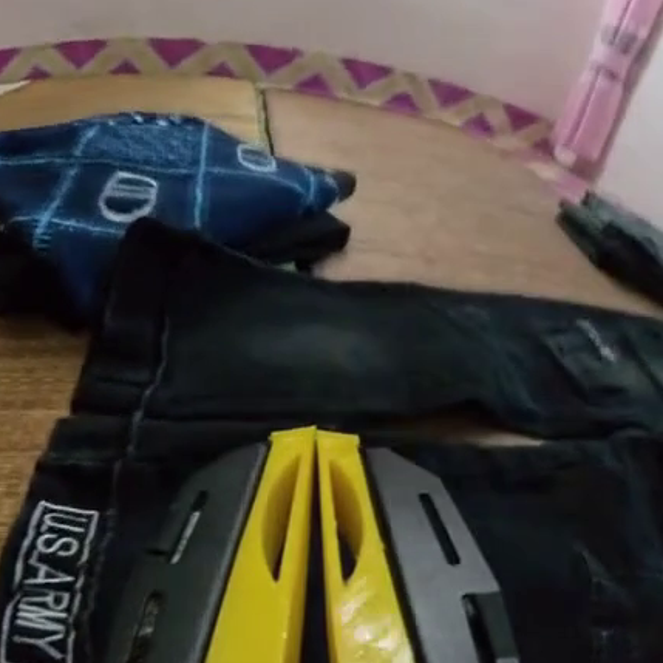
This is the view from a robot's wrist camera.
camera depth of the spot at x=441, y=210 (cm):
79
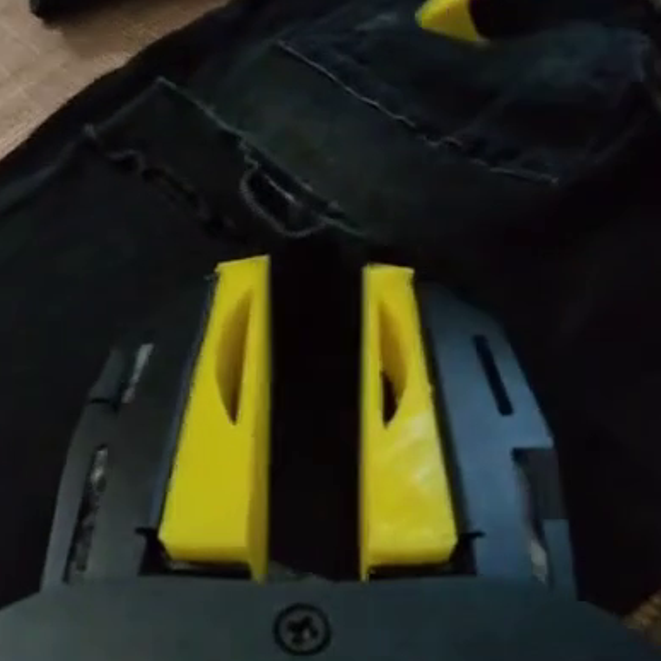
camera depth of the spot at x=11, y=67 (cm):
27
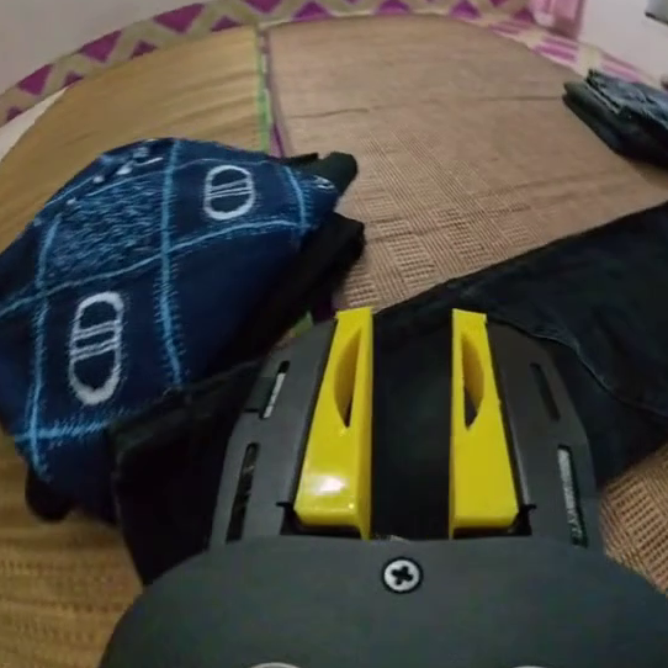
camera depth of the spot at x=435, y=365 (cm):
27
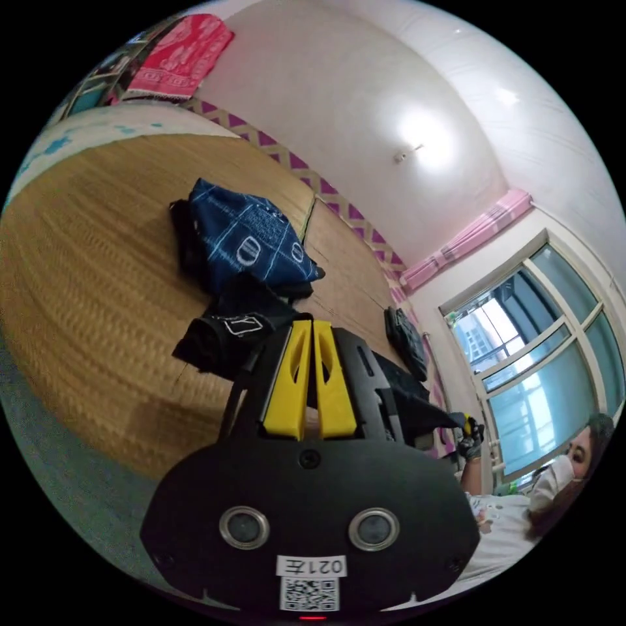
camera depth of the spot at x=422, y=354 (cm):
102
